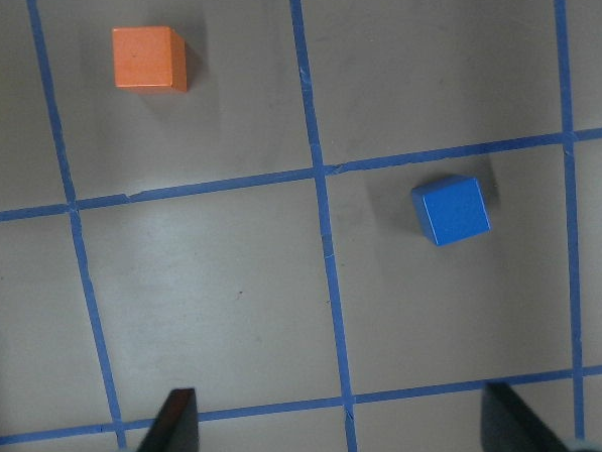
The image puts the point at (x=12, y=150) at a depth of 18.0 in.
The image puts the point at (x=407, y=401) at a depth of 19.2 in.
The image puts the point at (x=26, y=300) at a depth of 18.9 in.
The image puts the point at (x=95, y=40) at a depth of 17.2 in.
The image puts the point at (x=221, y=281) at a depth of 18.6 in.
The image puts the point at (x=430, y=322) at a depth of 18.6 in.
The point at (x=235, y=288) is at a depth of 18.6 in.
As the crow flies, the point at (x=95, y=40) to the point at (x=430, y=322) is 16.7 in.
